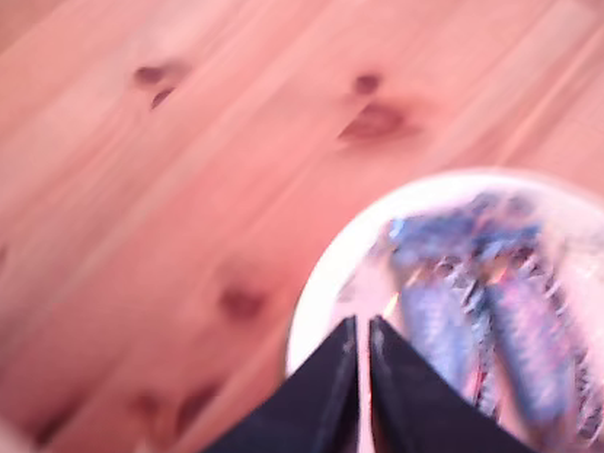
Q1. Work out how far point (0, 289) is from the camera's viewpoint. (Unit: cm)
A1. ~36.0 cm

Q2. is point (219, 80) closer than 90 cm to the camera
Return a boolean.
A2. True

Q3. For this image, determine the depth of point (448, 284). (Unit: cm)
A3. ~33.6 cm

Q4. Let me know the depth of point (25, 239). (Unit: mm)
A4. ~367 mm

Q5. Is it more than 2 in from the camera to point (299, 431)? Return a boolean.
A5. True

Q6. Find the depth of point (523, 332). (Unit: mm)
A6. ~310 mm

